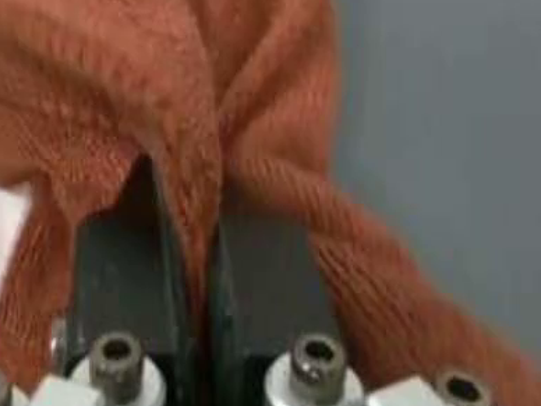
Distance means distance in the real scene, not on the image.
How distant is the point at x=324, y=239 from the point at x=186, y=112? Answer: 3 centimetres
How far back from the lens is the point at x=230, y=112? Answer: 14 centimetres
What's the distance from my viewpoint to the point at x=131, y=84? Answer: 12 centimetres
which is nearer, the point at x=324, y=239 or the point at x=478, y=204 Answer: The point at x=324, y=239
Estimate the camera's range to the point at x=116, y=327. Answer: 9 centimetres
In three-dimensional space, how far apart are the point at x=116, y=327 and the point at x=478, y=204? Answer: 10 centimetres
